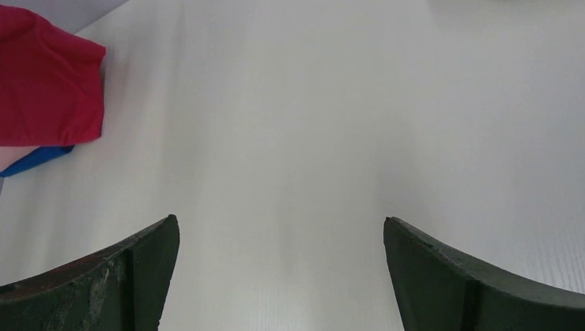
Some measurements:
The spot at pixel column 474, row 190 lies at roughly 277 mm from the camera.
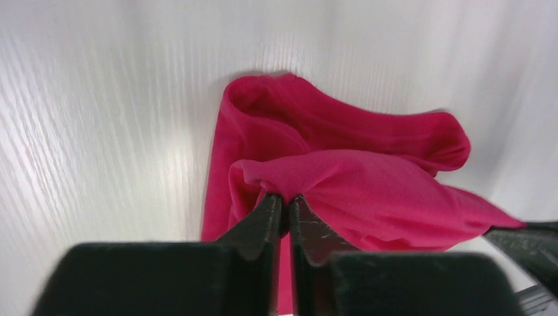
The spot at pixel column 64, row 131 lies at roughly 168 mm from the camera.
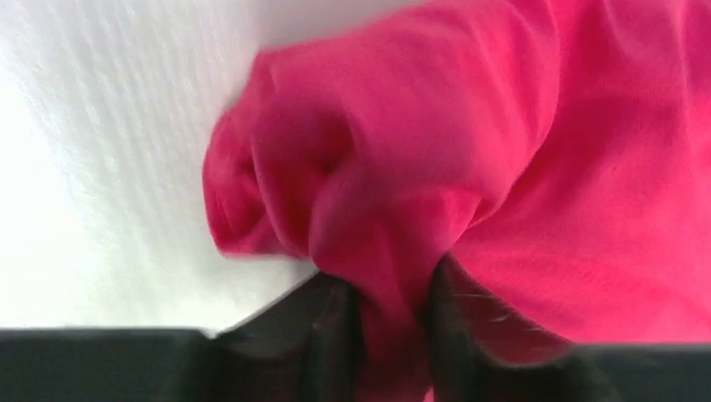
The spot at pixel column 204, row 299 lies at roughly 146 mm from the camera.
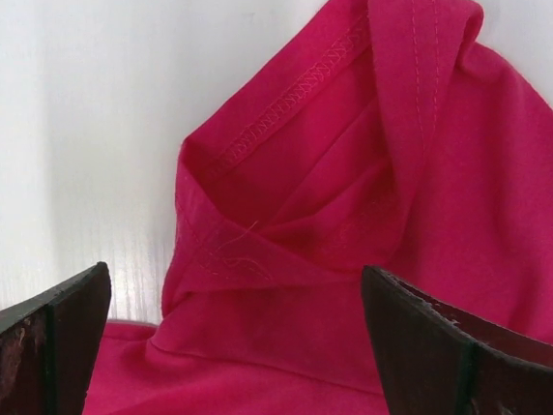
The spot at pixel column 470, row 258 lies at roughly 156 mm from the camera.
